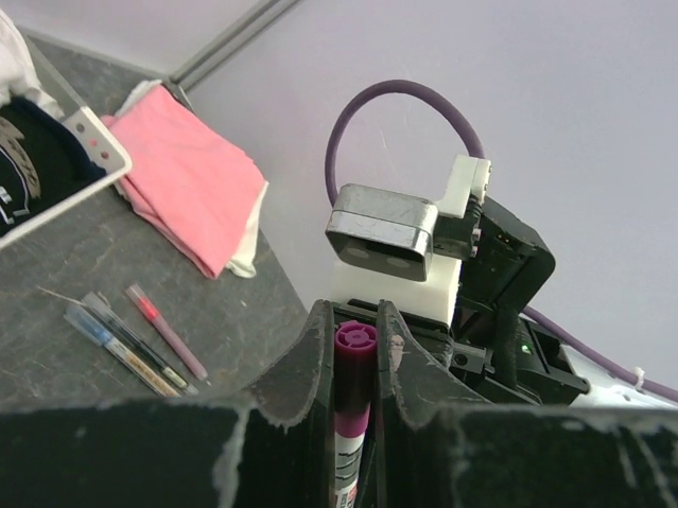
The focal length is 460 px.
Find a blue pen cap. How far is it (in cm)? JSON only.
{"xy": [77, 316], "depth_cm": 38.5}
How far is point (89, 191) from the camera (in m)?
0.361
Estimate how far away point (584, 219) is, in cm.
66.6
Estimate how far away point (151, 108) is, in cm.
59.4
